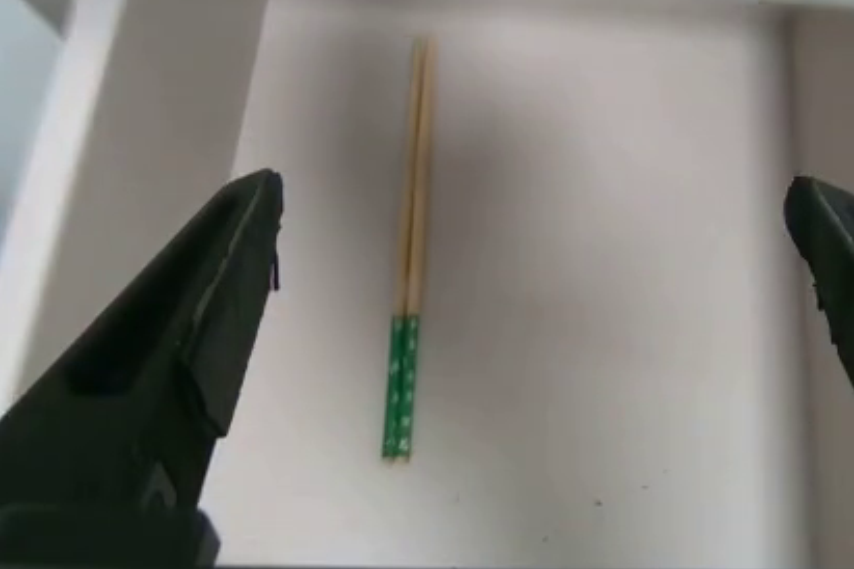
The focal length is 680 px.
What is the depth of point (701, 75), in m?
0.41
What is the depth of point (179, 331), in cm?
8.3
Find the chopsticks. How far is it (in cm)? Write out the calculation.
Position in the image: (414, 244)
Endpoints: (395, 460), (426, 40)
Span in the image = √((426 - 395)² + (460 - 40)²) = 421 px
Physical span ≈ 23.9 cm
Distance from the camera = focal length · physical span / span in the image = 680 · 23.9 / 421 = 38.6 cm
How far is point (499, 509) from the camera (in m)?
0.33
